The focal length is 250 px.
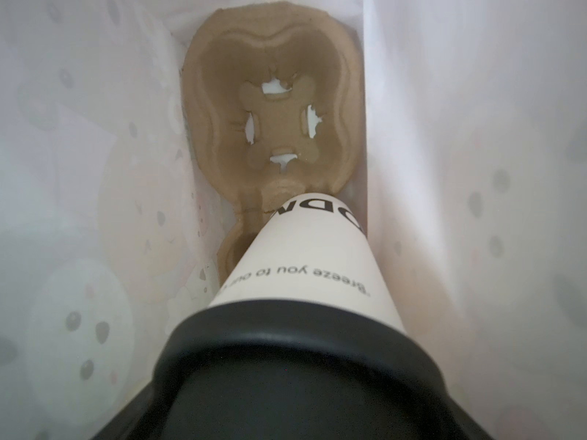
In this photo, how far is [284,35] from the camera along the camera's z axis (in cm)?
14.7

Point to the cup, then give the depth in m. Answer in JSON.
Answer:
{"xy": [305, 274], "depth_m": 0.074}

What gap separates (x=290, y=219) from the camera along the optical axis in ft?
0.375

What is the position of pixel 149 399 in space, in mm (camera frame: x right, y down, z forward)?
(-42, 49, 70)

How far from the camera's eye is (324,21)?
14.0 cm

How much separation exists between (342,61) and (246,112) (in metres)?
0.076

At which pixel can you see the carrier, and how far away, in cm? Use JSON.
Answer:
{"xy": [279, 114], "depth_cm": 18.2}

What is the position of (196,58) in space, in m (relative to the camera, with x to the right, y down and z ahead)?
(-0.058, -0.091, 0.152)

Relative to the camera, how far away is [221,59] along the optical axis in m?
0.156

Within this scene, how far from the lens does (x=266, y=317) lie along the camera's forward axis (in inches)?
2.27

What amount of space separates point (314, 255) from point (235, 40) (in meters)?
0.133

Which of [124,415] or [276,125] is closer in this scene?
[124,415]

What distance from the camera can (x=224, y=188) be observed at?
0.175m

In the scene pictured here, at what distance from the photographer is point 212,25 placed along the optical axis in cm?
14.7

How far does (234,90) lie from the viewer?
17.3 centimetres

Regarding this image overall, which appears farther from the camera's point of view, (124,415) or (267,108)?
(267,108)

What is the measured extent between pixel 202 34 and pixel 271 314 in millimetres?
159

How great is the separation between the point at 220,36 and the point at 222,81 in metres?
0.023

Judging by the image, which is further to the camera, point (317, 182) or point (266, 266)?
point (317, 182)
